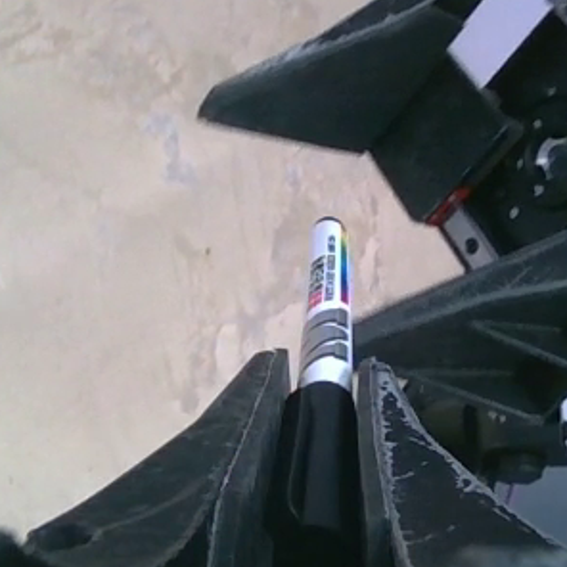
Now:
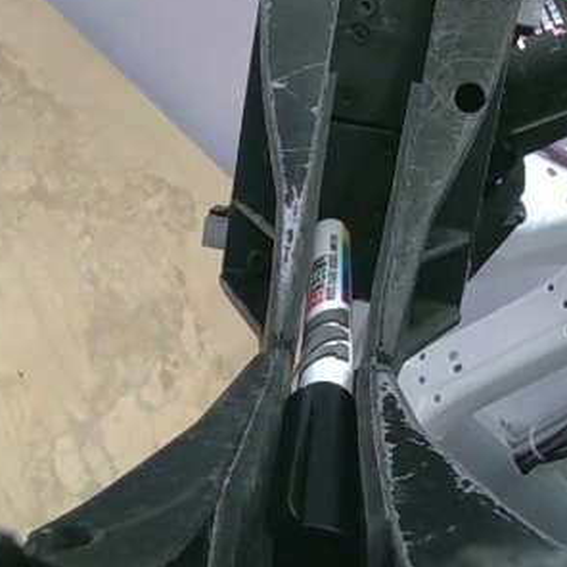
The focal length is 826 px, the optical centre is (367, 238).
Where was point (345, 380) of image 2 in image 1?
moved
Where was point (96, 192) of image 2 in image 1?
hidden
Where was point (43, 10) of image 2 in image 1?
out of view
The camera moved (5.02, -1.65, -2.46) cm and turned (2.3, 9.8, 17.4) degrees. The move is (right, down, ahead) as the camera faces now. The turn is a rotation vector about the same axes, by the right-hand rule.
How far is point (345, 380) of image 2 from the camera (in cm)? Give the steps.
Match in image 1: it moved, so can't triangulate
Depth by eye ≈ 13.9 cm
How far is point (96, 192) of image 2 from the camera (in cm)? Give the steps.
Match in image 1: hidden, so can't triangulate
Depth by eye ≈ 76.0 cm
